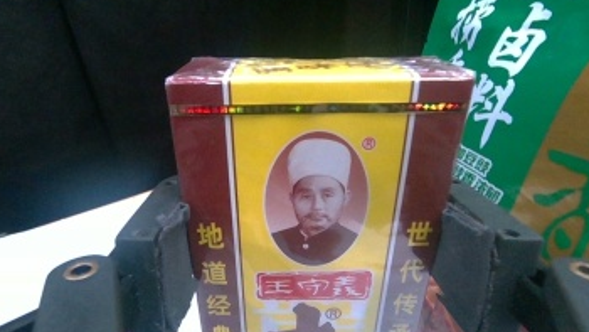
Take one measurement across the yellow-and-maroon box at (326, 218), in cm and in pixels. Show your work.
Real size ≈ 5.8 cm
Endpoints: (191, 218), (440, 218)
Size in pixels = 440 − 191 = 249 px
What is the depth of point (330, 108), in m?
0.075
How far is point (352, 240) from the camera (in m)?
0.088
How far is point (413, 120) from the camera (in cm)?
7.5
